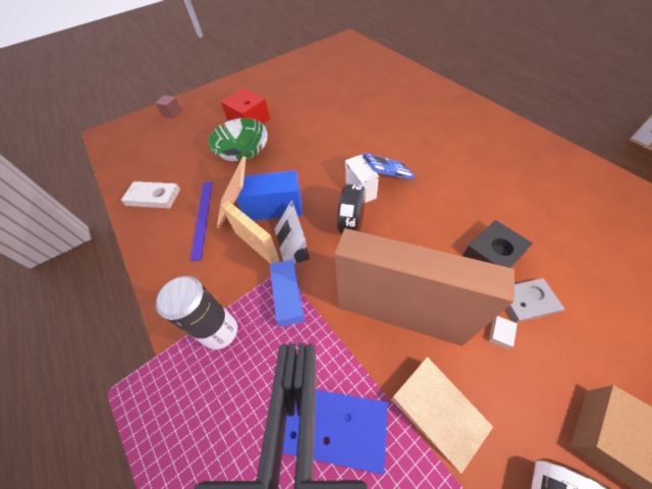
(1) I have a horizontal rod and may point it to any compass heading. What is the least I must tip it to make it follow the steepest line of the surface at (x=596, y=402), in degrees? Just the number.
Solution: 90
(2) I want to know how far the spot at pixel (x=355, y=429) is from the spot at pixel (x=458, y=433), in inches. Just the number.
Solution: 4.8
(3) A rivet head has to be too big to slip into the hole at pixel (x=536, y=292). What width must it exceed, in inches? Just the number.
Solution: 0.9
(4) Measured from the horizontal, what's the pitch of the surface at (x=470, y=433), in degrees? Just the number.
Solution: 16
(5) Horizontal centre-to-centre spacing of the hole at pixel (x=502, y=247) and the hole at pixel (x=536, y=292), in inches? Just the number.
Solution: 3.0
